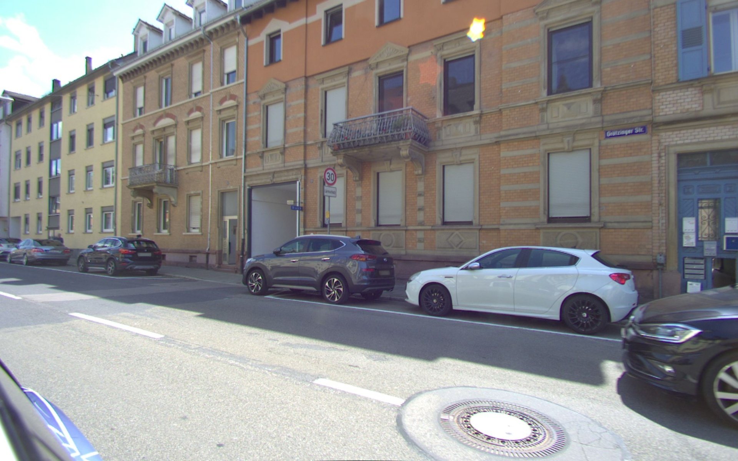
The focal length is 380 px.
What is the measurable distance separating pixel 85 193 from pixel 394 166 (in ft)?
77.5

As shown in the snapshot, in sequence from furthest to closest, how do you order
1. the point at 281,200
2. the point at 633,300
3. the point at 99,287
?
the point at 281,200 → the point at 99,287 → the point at 633,300

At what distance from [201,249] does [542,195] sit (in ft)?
49.3

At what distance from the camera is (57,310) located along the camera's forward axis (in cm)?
721

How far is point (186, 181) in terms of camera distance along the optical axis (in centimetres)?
1927

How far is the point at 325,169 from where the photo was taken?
47.0 ft

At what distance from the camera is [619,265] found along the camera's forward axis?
623 cm

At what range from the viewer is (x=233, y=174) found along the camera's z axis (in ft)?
56.1

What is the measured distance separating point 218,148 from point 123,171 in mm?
9331

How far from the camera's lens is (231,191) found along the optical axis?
17.7 metres

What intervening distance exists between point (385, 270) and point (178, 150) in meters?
15.3

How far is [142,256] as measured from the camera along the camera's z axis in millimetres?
15827

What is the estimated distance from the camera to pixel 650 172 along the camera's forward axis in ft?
29.0

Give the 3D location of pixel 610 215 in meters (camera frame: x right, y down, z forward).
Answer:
(5.98, -0.32, 9.26)

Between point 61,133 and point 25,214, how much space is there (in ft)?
31.3

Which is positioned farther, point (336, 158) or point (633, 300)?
point (336, 158)

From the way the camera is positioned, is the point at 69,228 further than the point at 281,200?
Yes

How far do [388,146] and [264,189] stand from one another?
752 centimetres

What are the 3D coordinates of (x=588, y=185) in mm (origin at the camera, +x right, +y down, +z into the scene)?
(5683, -1075, 9690)

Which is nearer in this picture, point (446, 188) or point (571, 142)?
point (571, 142)

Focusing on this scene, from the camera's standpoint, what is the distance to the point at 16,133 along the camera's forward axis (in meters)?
34.3

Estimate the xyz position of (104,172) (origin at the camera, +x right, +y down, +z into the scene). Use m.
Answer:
(-16.69, -3.55, 24.71)

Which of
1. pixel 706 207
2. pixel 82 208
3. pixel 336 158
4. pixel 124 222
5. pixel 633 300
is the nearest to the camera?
pixel 633 300
